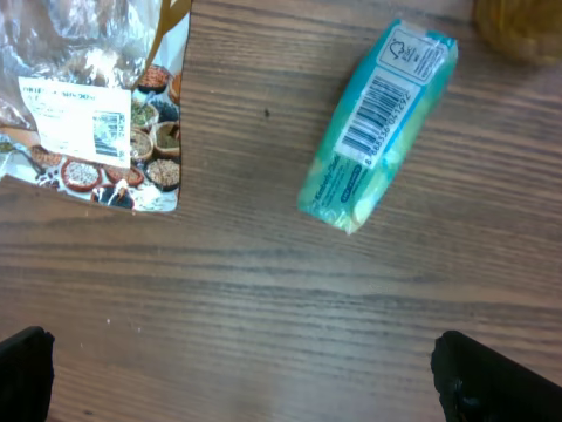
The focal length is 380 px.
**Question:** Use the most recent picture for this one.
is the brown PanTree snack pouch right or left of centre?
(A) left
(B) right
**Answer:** A

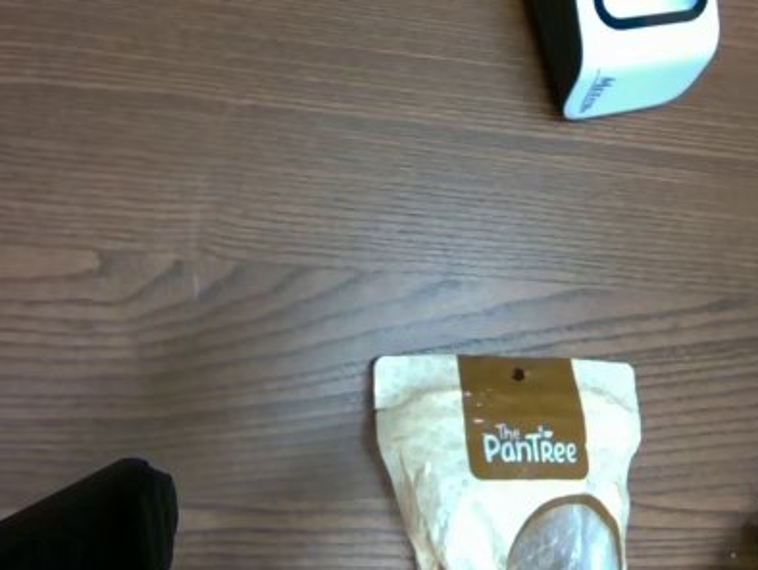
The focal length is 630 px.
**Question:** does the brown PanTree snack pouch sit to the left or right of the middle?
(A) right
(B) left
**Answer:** A

